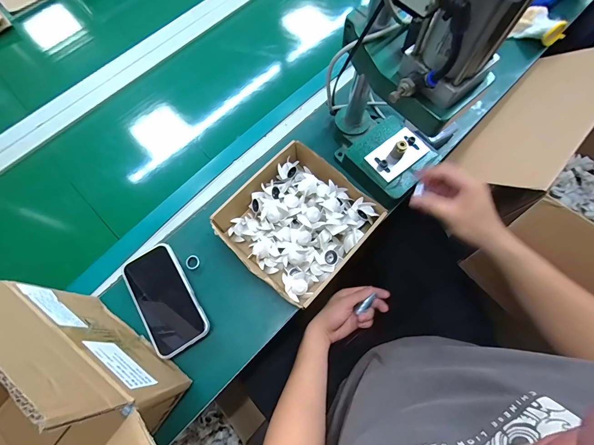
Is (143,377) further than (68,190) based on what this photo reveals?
No

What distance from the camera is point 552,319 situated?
1.311ft

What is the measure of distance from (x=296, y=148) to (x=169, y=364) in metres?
0.40

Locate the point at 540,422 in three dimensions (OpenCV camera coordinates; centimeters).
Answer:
(19.1, 15.7, 23.0)

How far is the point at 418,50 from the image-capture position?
0.32m

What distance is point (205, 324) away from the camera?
44.5 cm

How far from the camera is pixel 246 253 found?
50.2cm

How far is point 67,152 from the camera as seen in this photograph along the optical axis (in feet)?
4.61

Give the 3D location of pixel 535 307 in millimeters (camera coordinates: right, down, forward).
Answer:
(333, 119, 410)

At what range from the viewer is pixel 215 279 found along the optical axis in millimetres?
499

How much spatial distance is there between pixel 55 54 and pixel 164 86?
2.953 ft

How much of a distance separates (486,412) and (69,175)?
175.3 cm

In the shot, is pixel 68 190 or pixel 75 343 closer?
pixel 75 343

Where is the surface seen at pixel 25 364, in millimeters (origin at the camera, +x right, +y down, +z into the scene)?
(-211, 111, 228)

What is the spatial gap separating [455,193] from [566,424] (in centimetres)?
28.2

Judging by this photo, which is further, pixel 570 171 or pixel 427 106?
pixel 570 171

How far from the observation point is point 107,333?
390mm

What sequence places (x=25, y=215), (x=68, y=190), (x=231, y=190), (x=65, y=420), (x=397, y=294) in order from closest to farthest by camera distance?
1. (x=65, y=420)
2. (x=231, y=190)
3. (x=397, y=294)
4. (x=25, y=215)
5. (x=68, y=190)

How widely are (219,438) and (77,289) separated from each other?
723 millimetres

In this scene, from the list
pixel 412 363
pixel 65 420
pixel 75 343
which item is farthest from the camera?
pixel 412 363

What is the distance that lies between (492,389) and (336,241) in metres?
0.27

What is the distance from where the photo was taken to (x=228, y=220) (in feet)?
1.68

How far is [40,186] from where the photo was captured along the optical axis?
4.245 feet
